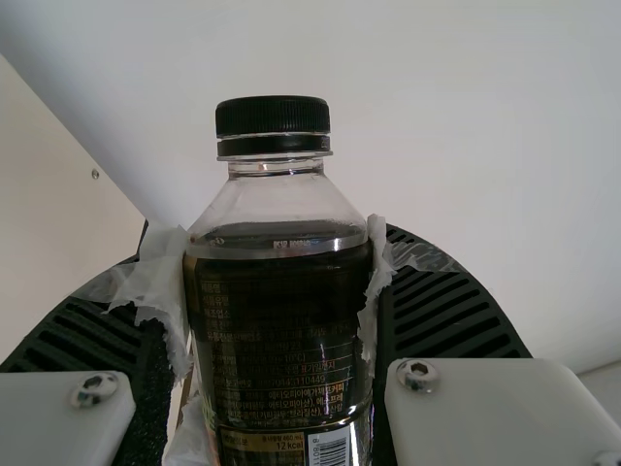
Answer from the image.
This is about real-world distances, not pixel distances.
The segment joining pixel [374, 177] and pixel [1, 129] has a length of 50.0 centimeters.
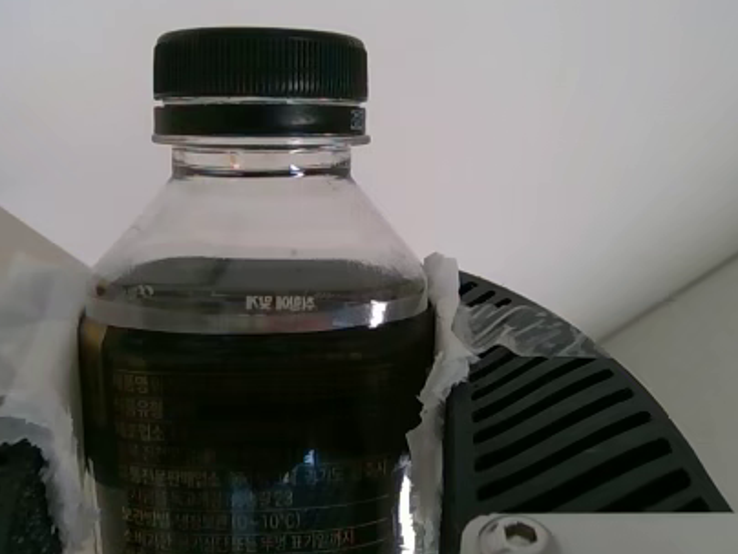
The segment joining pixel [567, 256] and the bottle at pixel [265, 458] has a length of 109.3 centimeters.
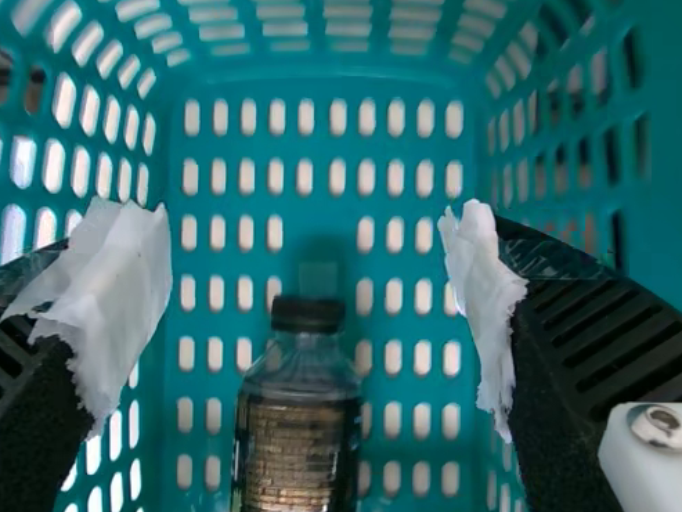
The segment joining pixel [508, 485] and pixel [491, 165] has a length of 17.2 centimeters.
